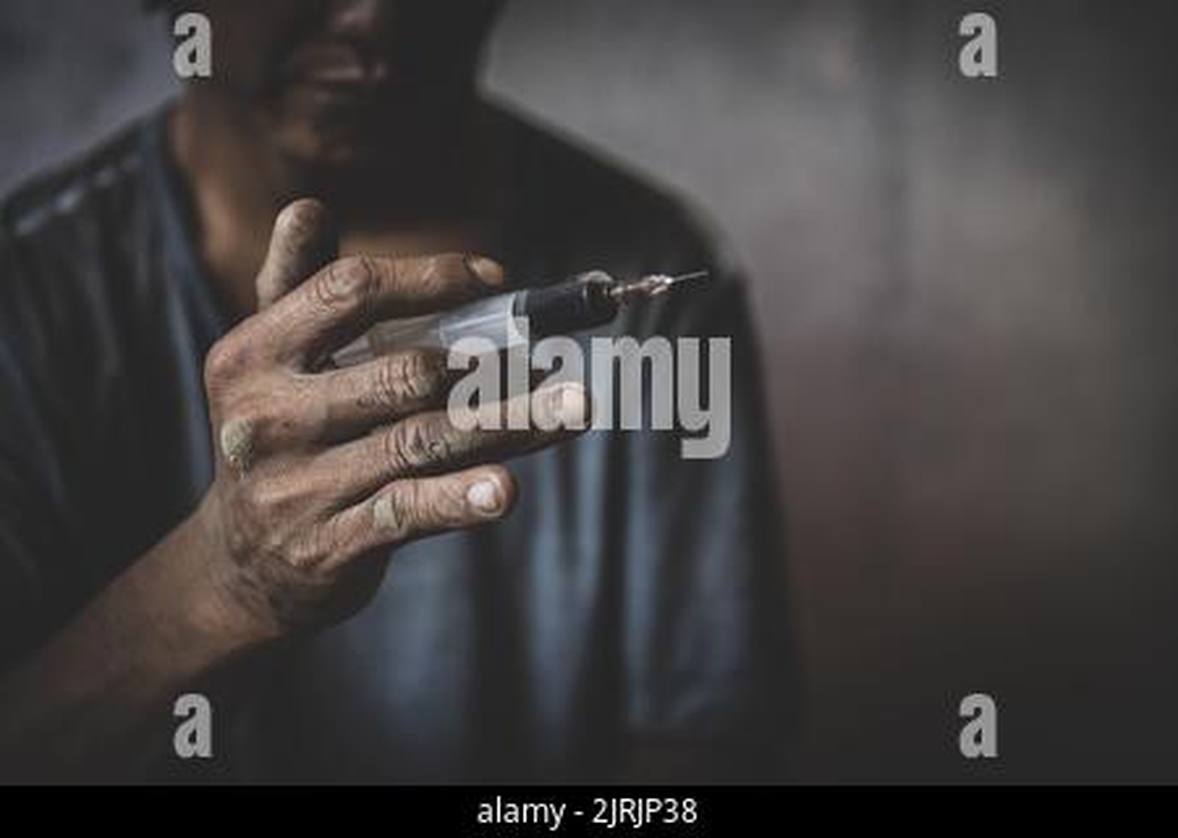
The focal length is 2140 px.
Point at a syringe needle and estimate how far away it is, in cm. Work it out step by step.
Pixel: (653, 286)
Endpoints: (611, 294), (705, 273)
Size in the image = √((705 − 611)² + (294 − 273)²) = 96 px
Real size ≈ 3.1 cm
Depth = focal length × real size / size in the image = 2140 × 3.1 / 96 = 69.1 cm
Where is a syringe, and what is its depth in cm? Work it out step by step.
Pixel: (514, 307)
Endpoints: (333, 357), (705, 276)
Size in the image = √((705 − 333)² + (357 − 276)²) = 381 px
Real size ≈ 12.4 cm
Depth = focal length × real size / size in the image = 2140 × 12.4 / 381 = 69.6 cm
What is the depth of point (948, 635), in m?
0.86
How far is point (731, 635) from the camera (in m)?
0.84
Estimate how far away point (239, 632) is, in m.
0.77
